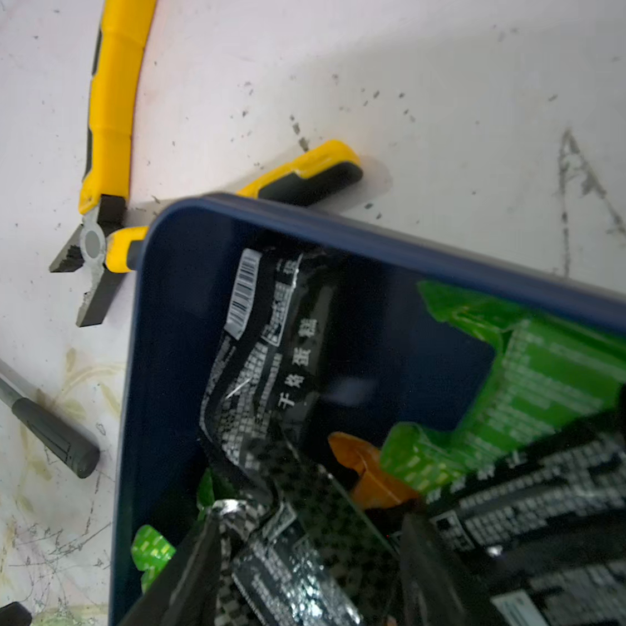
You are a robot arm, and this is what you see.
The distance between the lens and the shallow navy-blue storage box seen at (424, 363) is 11.9 centimetres.
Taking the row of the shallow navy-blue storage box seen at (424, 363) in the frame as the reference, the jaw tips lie below it.
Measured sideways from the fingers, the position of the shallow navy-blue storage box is 3.7 centimetres right.
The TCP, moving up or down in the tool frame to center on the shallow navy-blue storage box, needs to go 2.5 centimetres up.
